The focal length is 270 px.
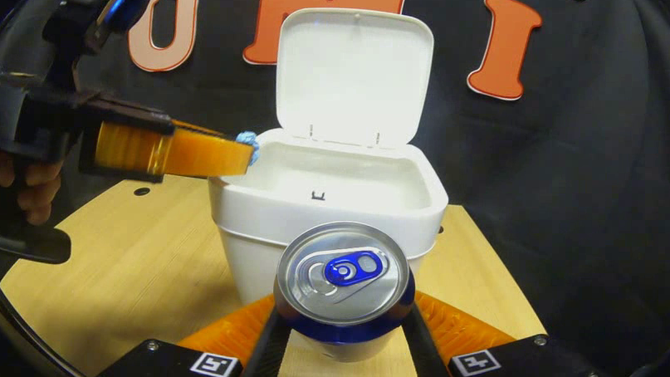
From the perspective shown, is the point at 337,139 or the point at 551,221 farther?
the point at 551,221

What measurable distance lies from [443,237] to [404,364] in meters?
0.39

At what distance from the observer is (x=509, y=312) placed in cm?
36.7

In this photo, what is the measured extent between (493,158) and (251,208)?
2.143ft

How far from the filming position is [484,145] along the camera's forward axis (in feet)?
1.95

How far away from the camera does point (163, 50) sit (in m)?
0.48

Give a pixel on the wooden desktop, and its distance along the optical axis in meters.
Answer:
(139,272), 0.383 meters

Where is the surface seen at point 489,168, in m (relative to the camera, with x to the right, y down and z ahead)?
(0.423, -0.061, 0.636)

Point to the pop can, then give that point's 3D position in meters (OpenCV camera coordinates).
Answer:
[344, 281], at (0.004, 0.044, 0.105)

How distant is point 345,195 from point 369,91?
0.582ft

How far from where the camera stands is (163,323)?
29.8cm

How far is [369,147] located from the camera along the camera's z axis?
1.156 ft

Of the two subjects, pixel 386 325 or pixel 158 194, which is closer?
pixel 386 325

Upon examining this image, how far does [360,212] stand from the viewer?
17.7cm

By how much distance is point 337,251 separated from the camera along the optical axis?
4.54 inches

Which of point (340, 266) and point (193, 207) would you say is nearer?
point (340, 266)

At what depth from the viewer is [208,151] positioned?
0.462 ft

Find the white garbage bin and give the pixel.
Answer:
(320, 215)

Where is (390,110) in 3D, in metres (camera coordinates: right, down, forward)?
(0.071, -0.114, 0.321)

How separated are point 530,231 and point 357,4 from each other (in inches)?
35.49
